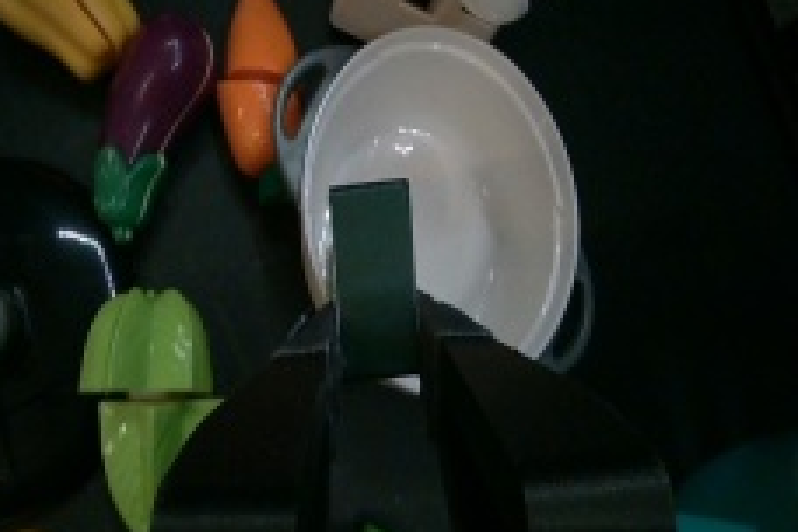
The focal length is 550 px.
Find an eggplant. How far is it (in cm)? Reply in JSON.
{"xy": [155, 113], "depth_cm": 22.9}
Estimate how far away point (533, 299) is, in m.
0.226
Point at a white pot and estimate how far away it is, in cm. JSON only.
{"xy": [463, 148], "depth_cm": 24.7}
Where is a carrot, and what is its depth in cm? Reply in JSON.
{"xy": [253, 82], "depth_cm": 24.4}
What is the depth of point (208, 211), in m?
0.252
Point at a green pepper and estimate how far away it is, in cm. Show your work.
Location: (148, 393)
Edge pixels: (99, 428), (213, 395)
Apparent span = √((213 − 99)² + (428 − 395)²) = 119 px
Real span ≈ 4.3 cm
Distance = focal length × real span / apparent span = 550 × 4.3 / 119 = 19.9 cm
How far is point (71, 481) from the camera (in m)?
0.218
